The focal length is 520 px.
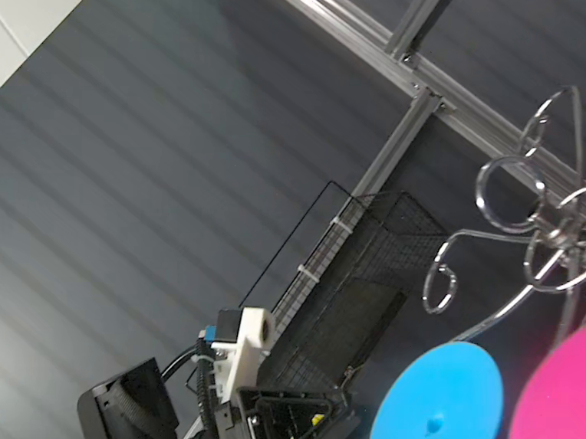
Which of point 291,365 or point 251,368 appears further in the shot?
point 291,365

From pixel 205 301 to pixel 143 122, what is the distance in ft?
0.944

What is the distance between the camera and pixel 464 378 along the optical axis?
238 millimetres

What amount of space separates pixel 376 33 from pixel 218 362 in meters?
0.623

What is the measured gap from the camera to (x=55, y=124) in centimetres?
80.7

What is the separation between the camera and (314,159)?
84.9cm

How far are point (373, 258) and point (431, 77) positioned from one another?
0.301 meters

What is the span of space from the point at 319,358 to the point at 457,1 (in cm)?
49.9

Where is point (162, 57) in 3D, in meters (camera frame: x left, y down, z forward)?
(0.220, -0.256, 0.848)

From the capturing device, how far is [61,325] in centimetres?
75.9

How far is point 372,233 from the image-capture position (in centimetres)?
82.2

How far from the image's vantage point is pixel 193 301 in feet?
2.584

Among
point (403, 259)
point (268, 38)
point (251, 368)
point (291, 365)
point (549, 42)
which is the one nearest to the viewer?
point (251, 368)

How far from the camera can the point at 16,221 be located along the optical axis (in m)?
0.775

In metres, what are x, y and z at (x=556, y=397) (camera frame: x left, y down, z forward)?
(-0.085, 0.053, 0.172)

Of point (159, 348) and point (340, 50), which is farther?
point (340, 50)

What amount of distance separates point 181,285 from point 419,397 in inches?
22.96

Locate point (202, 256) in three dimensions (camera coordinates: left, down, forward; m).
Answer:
(0.143, 0.051, 0.800)

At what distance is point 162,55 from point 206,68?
0.077 m

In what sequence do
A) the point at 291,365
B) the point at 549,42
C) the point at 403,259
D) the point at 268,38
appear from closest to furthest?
the point at 549,42
the point at 291,365
the point at 403,259
the point at 268,38

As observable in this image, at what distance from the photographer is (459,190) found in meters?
0.869

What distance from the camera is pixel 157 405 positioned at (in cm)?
42.3

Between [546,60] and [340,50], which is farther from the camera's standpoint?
[340,50]
